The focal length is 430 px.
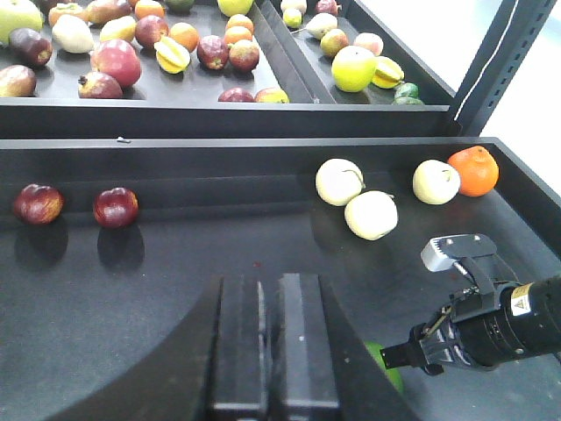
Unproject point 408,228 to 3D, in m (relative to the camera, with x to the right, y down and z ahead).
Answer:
(0.247, 0.068, 0.778)

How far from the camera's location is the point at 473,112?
895 millimetres

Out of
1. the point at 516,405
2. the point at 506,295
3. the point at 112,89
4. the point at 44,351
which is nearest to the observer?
the point at 506,295

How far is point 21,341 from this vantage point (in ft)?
1.69

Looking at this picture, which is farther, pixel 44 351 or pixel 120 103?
pixel 120 103

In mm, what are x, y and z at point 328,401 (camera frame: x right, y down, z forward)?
(9, 34, 71)

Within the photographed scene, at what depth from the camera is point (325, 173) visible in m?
0.76

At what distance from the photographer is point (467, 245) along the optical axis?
0.42 metres

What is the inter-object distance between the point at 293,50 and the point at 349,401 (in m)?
1.18

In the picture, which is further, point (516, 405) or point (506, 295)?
point (516, 405)

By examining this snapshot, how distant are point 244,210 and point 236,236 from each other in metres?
0.06

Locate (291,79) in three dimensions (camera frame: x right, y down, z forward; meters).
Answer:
(0.051, -0.274, 1.061)

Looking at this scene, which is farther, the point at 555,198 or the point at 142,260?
the point at 555,198

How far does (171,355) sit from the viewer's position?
0.265ft

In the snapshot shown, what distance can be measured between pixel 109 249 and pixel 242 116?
1.199 feet

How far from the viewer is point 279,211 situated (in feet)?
2.48

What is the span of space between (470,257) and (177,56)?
2.661ft

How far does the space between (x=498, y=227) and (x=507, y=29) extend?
0.36m

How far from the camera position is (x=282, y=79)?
1090mm

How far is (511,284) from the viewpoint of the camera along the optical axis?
0.41 metres

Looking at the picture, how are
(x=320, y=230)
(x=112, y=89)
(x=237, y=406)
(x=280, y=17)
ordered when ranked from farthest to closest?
(x=280, y=17) → (x=112, y=89) → (x=320, y=230) → (x=237, y=406)

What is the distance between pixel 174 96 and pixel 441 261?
719 millimetres

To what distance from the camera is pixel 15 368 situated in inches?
19.30
